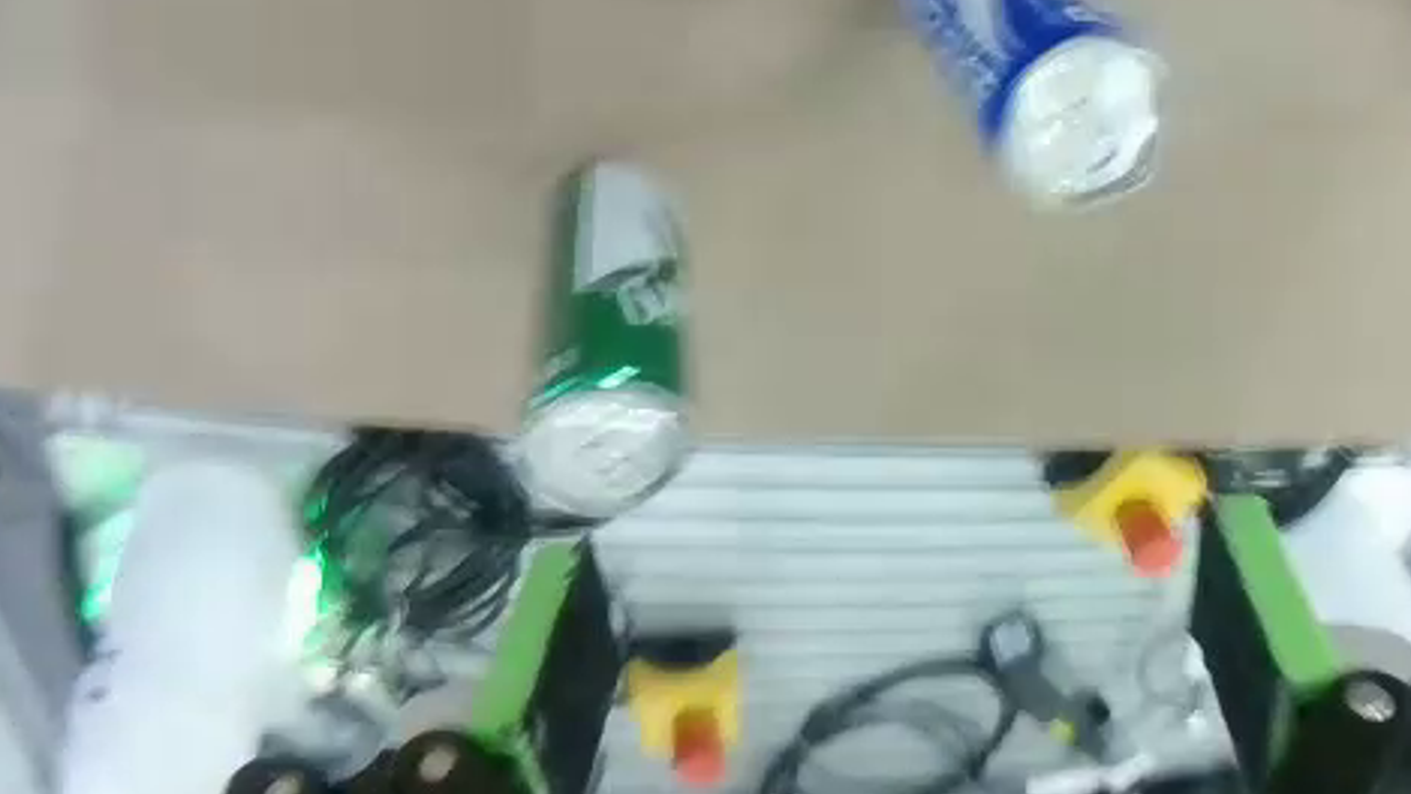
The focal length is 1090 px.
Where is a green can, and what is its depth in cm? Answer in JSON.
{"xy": [603, 443], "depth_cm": 31.3}
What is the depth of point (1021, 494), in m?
0.748
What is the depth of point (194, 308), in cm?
41.1
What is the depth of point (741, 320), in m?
0.461
